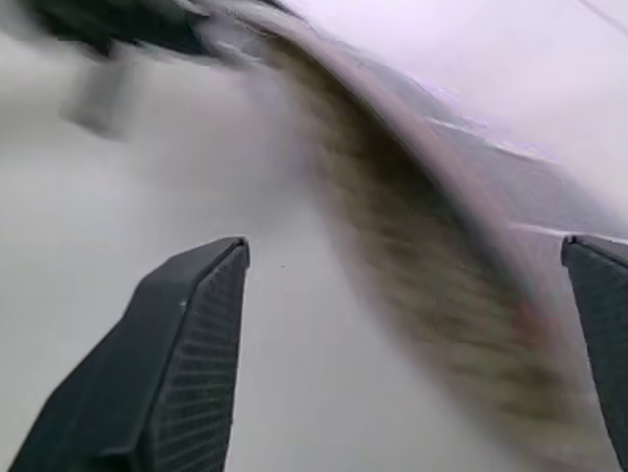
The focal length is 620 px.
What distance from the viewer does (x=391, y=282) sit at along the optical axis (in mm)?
223

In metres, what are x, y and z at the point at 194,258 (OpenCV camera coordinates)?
(-0.017, 0.003, 0.089)

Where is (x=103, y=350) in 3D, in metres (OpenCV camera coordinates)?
(-0.022, 0.012, 0.068)

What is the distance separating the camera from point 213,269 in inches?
3.26

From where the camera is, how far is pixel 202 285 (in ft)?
0.253

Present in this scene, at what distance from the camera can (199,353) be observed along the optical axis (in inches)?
2.91

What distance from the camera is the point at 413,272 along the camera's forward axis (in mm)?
221

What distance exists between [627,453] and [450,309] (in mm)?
132

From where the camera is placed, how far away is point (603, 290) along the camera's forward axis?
8.6 centimetres

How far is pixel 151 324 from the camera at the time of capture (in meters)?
0.070

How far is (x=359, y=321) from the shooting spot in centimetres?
21.5

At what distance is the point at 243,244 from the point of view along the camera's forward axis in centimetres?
10.0

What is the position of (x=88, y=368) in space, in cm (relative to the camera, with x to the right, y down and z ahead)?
(-2.3, 1.4, 6.6)

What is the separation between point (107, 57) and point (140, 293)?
0.214m
